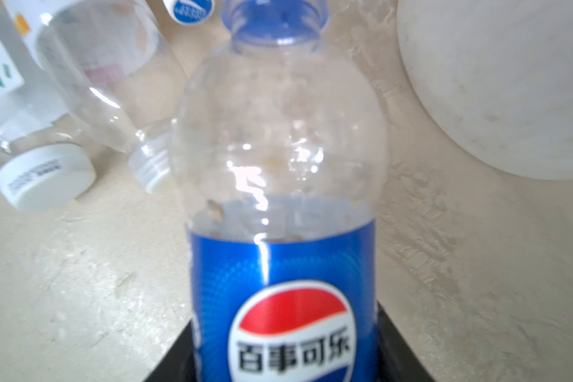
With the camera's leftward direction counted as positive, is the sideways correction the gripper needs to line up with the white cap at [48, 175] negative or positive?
positive

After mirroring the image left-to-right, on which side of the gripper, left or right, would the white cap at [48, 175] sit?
right

